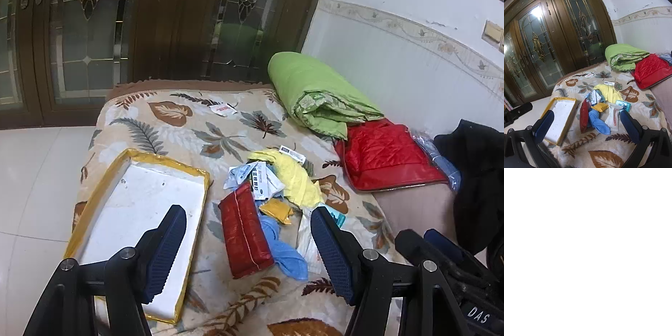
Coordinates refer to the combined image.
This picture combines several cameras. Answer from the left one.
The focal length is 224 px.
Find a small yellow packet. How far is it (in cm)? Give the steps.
Pixel: (277, 210)
Endpoints: (265, 202), (290, 216)
Apparent span = sqrt((290 - 265)^2 + (216 - 202)^2) = 29 px
True span: about 5.7 cm
Depth = focal length * true span / apparent span = 224 * 5.7 / 29 = 44.0 cm
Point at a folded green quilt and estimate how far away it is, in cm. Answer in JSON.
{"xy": [317, 95], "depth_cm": 63.8}
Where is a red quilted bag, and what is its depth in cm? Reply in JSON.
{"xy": [385, 150], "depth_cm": 53.9}
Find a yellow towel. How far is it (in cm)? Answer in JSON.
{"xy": [295, 179], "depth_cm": 48.4}
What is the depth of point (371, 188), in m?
0.534
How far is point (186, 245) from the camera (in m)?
0.347
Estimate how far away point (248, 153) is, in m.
0.580
